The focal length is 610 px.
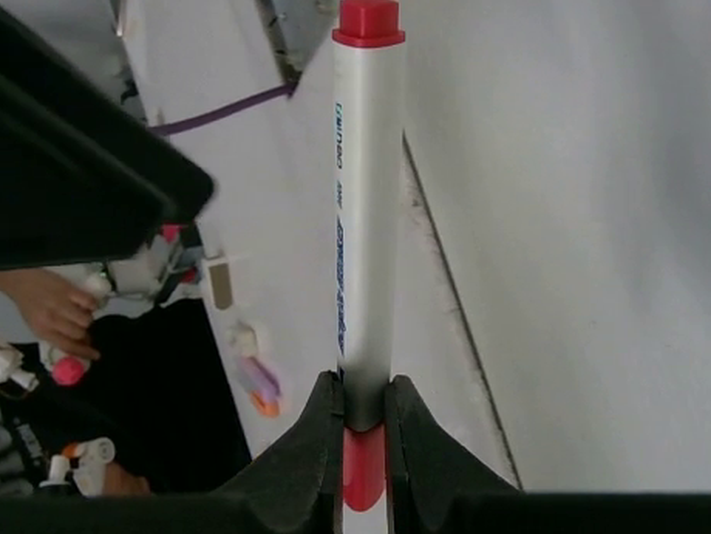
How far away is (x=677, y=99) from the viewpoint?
0.207m

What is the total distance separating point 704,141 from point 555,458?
174mm

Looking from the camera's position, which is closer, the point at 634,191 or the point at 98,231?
the point at 98,231

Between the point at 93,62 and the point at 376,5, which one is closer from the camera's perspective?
the point at 376,5

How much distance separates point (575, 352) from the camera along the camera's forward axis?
0.901 feet

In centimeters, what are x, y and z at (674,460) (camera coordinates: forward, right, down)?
(23.8, 13.0, 7.9)

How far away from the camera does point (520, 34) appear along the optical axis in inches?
10.38

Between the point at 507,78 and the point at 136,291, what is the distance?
0.909m

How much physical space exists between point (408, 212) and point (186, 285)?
74.4cm

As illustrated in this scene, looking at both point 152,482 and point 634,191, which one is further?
point 152,482

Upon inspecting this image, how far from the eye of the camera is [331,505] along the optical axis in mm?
85

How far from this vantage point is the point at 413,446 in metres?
0.096

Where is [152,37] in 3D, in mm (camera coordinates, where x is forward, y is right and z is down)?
(813, -264, -297)

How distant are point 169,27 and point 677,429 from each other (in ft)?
2.276

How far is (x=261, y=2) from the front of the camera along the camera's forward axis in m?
0.469

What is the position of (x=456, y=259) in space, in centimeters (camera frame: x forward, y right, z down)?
(34.0, 5.7, -0.4)

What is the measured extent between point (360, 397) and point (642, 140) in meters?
0.155

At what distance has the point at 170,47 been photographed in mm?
742

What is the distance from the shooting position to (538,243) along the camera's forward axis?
0.921 ft

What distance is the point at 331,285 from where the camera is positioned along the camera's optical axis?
48.7 centimetres

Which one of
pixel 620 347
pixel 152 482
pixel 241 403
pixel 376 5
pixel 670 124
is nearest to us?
pixel 376 5

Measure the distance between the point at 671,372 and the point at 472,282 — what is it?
0.402ft

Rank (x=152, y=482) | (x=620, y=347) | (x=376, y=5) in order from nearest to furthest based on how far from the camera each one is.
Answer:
(x=376, y=5) → (x=620, y=347) → (x=152, y=482)
